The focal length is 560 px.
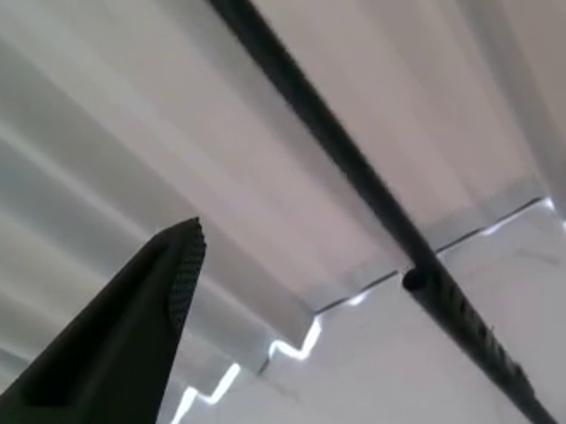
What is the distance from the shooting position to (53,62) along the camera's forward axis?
3.680ft

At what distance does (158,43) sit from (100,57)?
4.63 inches

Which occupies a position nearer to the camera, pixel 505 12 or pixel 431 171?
pixel 505 12

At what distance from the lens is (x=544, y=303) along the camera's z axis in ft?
3.854

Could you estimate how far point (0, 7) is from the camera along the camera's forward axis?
1042 millimetres

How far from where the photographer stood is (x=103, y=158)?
1247mm

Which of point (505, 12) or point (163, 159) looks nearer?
point (505, 12)

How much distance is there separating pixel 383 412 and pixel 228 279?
508 millimetres

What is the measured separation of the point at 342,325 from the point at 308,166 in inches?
21.05

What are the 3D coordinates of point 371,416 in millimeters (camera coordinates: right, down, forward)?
(212, 487, 1279)

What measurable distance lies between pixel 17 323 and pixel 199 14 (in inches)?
36.32

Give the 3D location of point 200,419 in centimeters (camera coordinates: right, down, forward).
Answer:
(-23.7, 61.5, 165.5)

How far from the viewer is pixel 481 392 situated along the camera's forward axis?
44.79 inches

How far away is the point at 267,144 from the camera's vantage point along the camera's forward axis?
47.32 inches

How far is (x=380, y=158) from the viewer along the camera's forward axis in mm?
1293

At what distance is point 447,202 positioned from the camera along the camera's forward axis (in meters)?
1.375

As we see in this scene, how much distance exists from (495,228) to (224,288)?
0.716 m

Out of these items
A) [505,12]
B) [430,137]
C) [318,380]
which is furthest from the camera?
[318,380]

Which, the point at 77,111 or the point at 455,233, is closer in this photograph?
the point at 77,111

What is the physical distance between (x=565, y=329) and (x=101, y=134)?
1060 millimetres

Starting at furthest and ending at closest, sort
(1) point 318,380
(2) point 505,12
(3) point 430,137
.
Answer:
(1) point 318,380 → (3) point 430,137 → (2) point 505,12

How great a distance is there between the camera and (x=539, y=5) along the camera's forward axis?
105.6 cm

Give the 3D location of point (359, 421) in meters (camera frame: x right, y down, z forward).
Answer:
(0.185, 0.504, 1.293)
